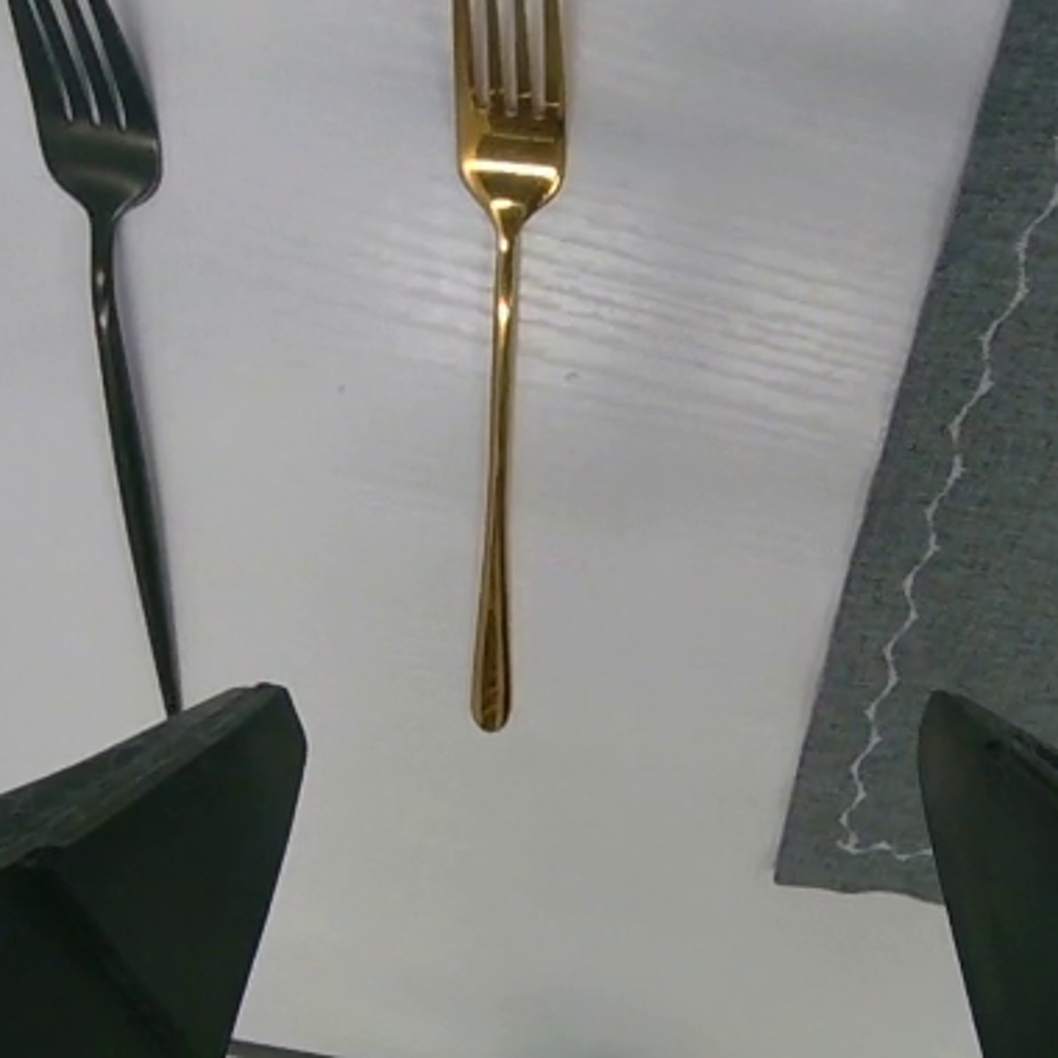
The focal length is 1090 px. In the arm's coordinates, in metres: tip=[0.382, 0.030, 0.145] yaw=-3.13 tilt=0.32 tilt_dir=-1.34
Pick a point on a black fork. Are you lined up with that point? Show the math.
Black fork: pixel (90, 101)
Spot straight below the gripper: (667, 346)
Error right in the image: about -0.126 m
Error up in the image: about 0.055 m
Image right, in the arm's axes = (cos(yaw), sin(yaw)) = (cos(-3.13), sin(-3.13)) = (-1.000, -0.012)
Image up, in the arm's axes = (-sin(yaw), cos(yaw)) = (0.012, -1.000)
Move = error right * image right + error up * image up = -0.126 * (-1.000, -0.012) + 0.055 * (0.012, -1.000) = (0.127, -0.053) m
Goal = tip + move = (0.382, 0.030) + (0.127, -0.053) = (0.509, -0.023) m
Length of the move = sqrt(0.127^2 + (-0.053)^2) = 0.138 m
Lined up (within 0.02 m)? 0.138 >= 0.02, so no
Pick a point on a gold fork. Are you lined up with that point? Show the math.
Gold fork: pixel (510, 118)
Spot straight below the gripper: (667, 346)
Error right in the image: about -0.033 m
Error up in the image: about 0.052 m
Image right, in the arm's axes = (cos(yaw), sin(yaw)) = (cos(-3.13), sin(-3.13)) = (-1.000, -0.012)
Image up, in the arm's axes = (-sin(yaw), cos(yaw)) = (0.012, -1.000)
Move = error right * image right + error up * image up = -0.033 * (-1.000, -0.012) + 0.052 * (0.012, -1.000) = (0.034, -0.052) m
Goal = tip + move = (0.382, 0.030) + (0.034, -0.052) = (0.416, -0.022) m
Length of the move = sqrt(0.034^2 + (-0.052)^2) = 0.062 m
Lined up (within 0.02 m)? 0.062 >= 0.02, so no
